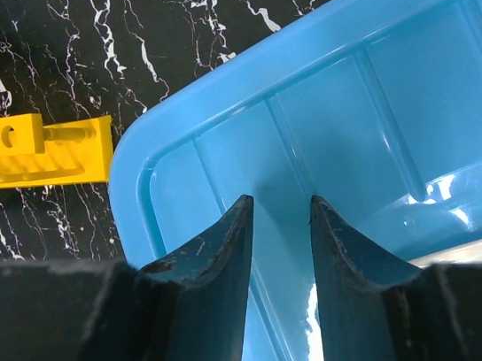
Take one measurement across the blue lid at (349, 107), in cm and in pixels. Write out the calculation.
Physical size: about 10.3 cm
Edges: (297, 21), (437, 249)
Size in pixels = sqrt((437 - 297)^2 + (249 - 21)^2) = 268 px
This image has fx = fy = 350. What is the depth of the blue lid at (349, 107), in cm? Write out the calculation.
Depth = focal length * physical size / size in pixels = 350 * 10.3 / 268 = 13.5 cm
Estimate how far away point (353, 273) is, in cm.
6.8
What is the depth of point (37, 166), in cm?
42.9
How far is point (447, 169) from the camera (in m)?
0.127
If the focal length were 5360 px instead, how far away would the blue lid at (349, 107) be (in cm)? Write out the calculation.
Depth = focal length * physical size / size in pixels = 5360 * 10.3 / 268 = 206.0 cm
